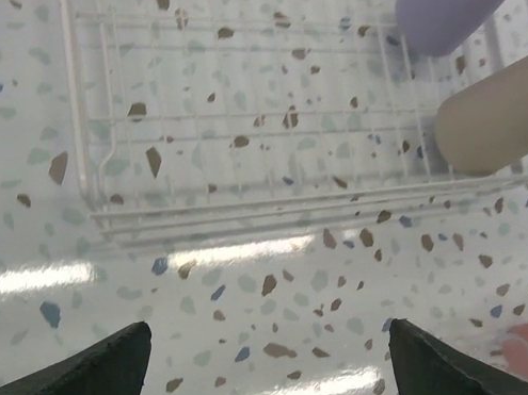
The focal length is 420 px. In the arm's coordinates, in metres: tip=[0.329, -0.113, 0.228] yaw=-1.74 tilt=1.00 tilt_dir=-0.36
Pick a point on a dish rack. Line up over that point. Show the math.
Dish rack: pixel (228, 115)
Where the gripper would land: (207, 317)
Gap right in the image: about 0.012 m
Gap up in the image: about 0.185 m
Image right, in the arm's axes = (cos(yaw), sin(yaw)) = (cos(-1.74), sin(-1.74)) = (-0.168, -0.986)
Image up, in the arm's axes = (-sin(yaw), cos(yaw)) = (0.986, -0.168)
Move = gap right * image right + gap up * image up = 0.012 * (-0.168, -0.986) + 0.185 * (0.986, -0.168) = (0.180, -0.043) m
Target = tip + move = (0.329, -0.113) + (0.180, -0.043) = (0.509, -0.156) m
Length of the move = sqrt(0.180^2 + (-0.043)^2) = 0.185 m
Lined up before the move (within 0.02 m)? 0.185 >= 0.02, so no
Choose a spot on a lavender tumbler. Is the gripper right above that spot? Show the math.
Lavender tumbler: pixel (434, 26)
Where the gripper would land: (207, 317)
Gap right in the image: about 0.185 m
Gap up in the image: about 0.263 m
Image right, in the arm's axes = (cos(yaw), sin(yaw)) = (cos(-1.74), sin(-1.74)) = (-0.168, -0.986)
Image up, in the arm's axes = (-sin(yaw), cos(yaw)) = (0.986, -0.168)
Move = gap right * image right + gap up * image up = 0.185 * (-0.168, -0.986) + 0.263 * (0.986, -0.168) = (0.228, -0.227) m
Target = tip + move = (0.329, -0.113) + (0.228, -0.227) = (0.557, -0.340) m
Length of the move = sqrt(0.228^2 + (-0.227)^2) = 0.322 m
Lined up (within 0.02 m)? 0.322 >= 0.02, so no
